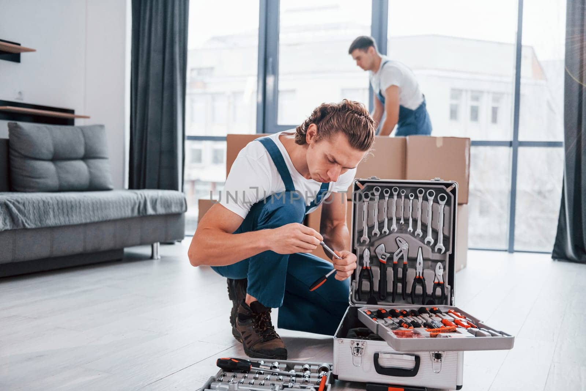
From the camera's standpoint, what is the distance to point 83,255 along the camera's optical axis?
290 cm

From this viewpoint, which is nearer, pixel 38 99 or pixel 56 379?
pixel 56 379

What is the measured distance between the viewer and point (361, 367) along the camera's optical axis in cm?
125

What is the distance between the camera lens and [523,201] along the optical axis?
3826mm

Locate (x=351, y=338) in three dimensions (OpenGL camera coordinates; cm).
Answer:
(15, -37, -131)

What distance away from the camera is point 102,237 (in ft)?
9.48

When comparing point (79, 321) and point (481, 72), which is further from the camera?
point (481, 72)

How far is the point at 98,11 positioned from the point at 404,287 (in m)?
3.74

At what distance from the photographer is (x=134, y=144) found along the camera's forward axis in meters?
4.24

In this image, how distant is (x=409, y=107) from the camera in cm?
314

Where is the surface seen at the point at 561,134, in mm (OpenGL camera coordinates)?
(1961, 447, -3664)

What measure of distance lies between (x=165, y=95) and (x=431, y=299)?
3243 millimetres

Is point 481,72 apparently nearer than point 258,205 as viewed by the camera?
No

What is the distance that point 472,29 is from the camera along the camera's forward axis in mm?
3883

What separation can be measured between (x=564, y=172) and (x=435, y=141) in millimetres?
1284

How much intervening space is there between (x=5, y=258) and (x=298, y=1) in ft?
9.95

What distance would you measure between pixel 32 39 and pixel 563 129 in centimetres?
389

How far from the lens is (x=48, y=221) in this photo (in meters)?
2.55

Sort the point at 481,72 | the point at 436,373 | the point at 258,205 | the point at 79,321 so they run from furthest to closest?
the point at 481,72
the point at 79,321
the point at 258,205
the point at 436,373

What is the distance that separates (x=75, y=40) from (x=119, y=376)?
136 inches

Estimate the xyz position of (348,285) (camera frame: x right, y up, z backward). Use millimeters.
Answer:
(182, -292, -1631)

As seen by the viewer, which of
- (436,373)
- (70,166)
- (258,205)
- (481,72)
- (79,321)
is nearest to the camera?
(436,373)

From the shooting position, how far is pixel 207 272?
2824 millimetres
